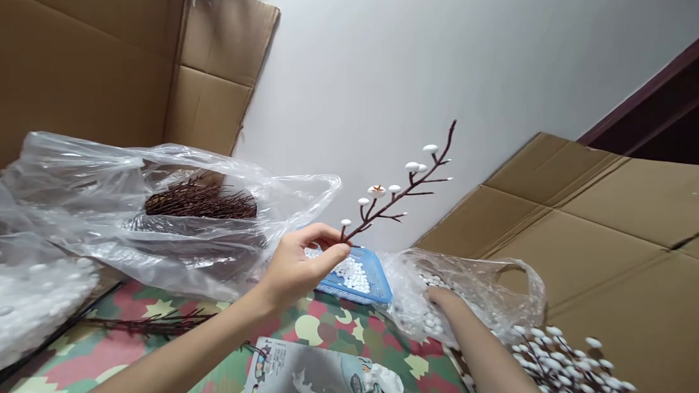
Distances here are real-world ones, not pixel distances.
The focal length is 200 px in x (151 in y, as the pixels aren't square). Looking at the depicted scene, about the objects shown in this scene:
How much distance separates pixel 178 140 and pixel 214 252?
399 mm

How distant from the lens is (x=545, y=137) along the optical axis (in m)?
0.538

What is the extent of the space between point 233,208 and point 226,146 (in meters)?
0.209

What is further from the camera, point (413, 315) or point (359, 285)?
point (359, 285)

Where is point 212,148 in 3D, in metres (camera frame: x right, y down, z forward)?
(-0.340, -0.159, 0.425)

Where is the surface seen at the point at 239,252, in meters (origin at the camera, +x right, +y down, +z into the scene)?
(-0.159, 0.108, 0.265)

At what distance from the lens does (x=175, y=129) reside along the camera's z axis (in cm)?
38.4

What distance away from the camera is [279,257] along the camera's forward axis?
0.189m

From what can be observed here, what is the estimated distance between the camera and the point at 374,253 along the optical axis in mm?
622

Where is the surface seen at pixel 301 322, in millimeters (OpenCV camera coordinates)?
(-92, 305, 373)

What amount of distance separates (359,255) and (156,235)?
0.529 meters

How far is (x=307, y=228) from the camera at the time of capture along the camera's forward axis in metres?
0.209

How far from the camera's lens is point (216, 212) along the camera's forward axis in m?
0.387

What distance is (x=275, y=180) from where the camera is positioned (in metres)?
0.387

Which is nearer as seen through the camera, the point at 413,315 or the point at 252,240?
the point at 252,240

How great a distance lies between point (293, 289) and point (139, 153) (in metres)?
0.301

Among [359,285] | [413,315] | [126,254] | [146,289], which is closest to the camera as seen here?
[126,254]

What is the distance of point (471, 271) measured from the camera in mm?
622

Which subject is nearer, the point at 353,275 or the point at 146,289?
the point at 146,289

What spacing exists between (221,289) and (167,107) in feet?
1.676

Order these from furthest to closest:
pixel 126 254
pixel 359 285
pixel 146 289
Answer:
pixel 359 285
pixel 146 289
pixel 126 254

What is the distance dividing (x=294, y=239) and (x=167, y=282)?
200mm

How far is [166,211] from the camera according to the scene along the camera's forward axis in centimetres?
35.4
